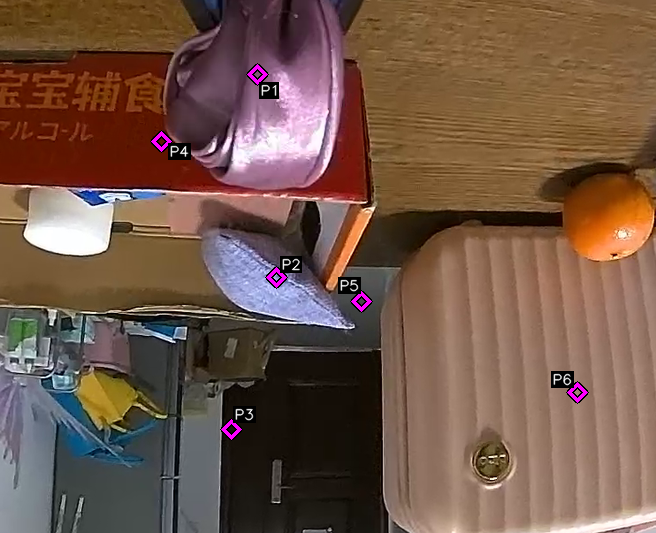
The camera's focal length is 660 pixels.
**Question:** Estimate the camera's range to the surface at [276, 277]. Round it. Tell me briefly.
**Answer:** It's about 14 in away.

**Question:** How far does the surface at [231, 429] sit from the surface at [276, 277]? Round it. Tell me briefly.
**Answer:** They're about 176 in apart.

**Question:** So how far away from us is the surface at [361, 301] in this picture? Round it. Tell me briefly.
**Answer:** 143 in or so.

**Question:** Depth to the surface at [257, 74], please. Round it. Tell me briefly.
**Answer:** The depth is 5 in.

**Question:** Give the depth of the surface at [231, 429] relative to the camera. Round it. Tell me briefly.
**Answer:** The camera is 182 in from the surface at [231, 429].

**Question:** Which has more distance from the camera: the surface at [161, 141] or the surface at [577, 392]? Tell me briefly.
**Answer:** Looks like the surface at [577, 392].

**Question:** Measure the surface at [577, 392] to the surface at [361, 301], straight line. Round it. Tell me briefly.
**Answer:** I get 126 in.

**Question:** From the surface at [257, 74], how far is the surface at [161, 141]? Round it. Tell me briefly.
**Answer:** Just about 6 in.

